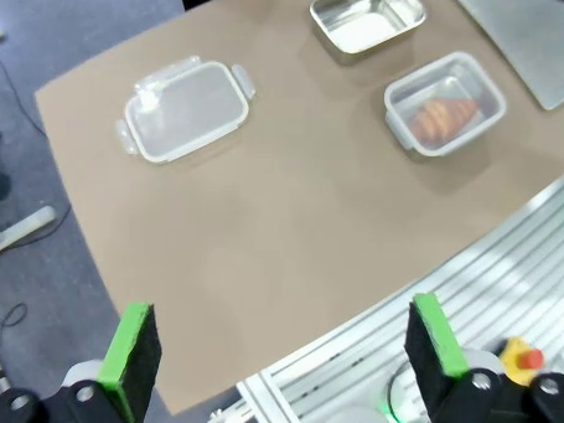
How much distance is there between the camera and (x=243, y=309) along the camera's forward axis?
0.631 metres

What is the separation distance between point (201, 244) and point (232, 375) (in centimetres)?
19.4

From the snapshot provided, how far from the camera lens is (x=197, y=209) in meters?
0.664

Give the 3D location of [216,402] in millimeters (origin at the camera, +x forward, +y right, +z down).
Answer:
(1408, -219, 641)

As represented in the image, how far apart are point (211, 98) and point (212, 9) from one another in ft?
0.629

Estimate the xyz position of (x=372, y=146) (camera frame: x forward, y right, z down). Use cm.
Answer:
(69.6, 14.3, -10.1)

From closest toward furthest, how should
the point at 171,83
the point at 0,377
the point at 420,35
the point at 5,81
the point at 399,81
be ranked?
1. the point at 399,81
2. the point at 171,83
3. the point at 420,35
4. the point at 0,377
5. the point at 5,81

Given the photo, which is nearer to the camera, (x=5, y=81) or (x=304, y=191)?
(x=304, y=191)

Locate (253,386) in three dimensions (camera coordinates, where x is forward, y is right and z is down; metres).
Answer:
(0.735, -0.049, 0.301)

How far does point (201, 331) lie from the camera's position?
621 mm

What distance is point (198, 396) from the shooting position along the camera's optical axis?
0.599 metres

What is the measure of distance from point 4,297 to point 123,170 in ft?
4.013

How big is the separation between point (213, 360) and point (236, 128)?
353 millimetres

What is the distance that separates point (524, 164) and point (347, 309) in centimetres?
39.7

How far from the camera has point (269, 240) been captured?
65.6cm

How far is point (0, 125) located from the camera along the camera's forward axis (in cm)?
164.8

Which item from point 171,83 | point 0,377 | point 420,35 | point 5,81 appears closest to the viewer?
point 171,83

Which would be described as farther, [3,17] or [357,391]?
[3,17]

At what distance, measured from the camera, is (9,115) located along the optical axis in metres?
1.659

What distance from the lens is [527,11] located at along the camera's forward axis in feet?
2.559

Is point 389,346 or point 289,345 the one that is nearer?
point 289,345

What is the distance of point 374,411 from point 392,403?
0.042 meters

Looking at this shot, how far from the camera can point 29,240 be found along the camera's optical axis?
154.5cm
